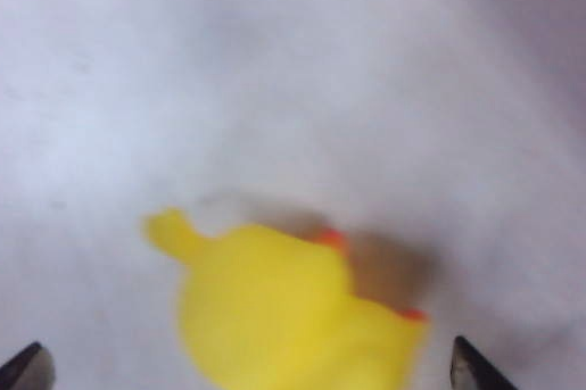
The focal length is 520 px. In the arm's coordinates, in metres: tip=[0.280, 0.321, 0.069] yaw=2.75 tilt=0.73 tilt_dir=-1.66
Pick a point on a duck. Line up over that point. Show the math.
Duck: pixel (282, 323)
Where the gripper would land: (256, 344)
Offset right in the picture: about 0.005 m
Offset up in the picture: about 0.004 m
Picture right, in the arm's axes = (cos(yaw), sin(yaw)) = (cos(2.75), sin(2.75)) = (-0.924, 0.382)
Picture up, in the arm's axes = (-sin(yaw), cos(yaw)) = (-0.382, -0.924)
Move = offset right * picture right + offset up * picture up = 0.005 * (-0.924, 0.382) + 0.004 * (-0.382, -0.924) = (-0.006, -0.002) m
New position = tip + move = (0.280, 0.321) + (-0.006, -0.002) = (0.274, 0.319) m
Distance to move = sqrt((-0.006)^2 + (-0.002)^2) = 0.006 m
Already lined up (within 0.02 m)? 0.006 < 0.02, so yes
